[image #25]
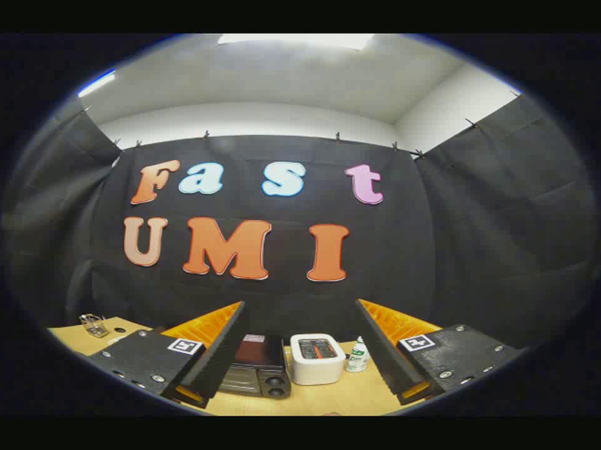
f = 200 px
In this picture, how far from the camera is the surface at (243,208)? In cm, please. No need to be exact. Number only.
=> 86
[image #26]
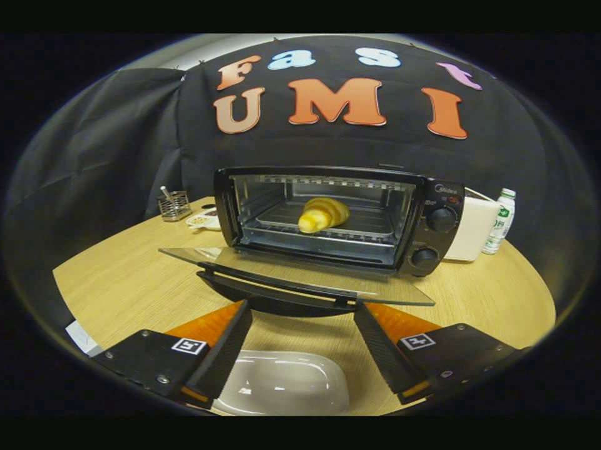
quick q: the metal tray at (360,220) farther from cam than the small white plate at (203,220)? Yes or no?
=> No
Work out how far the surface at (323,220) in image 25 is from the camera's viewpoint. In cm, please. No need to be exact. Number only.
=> 87
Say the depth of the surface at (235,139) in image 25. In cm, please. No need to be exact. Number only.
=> 96
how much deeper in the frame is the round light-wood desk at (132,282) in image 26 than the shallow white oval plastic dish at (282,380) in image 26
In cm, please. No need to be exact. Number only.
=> 14
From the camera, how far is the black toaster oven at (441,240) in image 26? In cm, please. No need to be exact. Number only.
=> 20
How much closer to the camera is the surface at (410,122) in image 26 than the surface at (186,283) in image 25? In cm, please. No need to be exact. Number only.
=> 17
